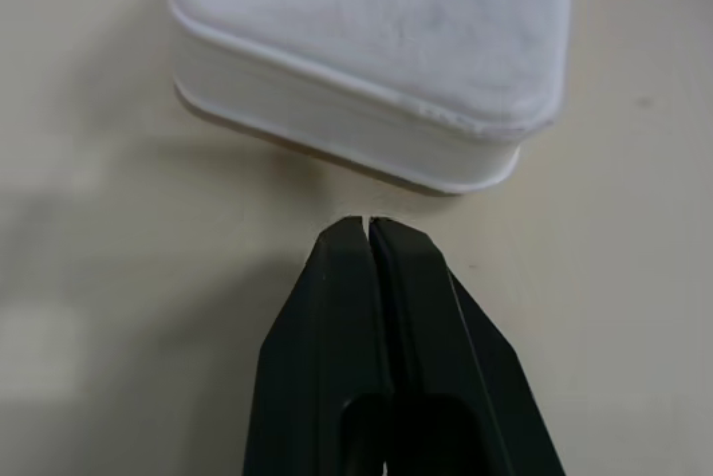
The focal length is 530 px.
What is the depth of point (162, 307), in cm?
9.8
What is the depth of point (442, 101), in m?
0.093
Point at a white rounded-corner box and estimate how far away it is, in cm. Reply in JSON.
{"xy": [375, 22], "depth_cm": 10.1}
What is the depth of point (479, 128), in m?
0.094
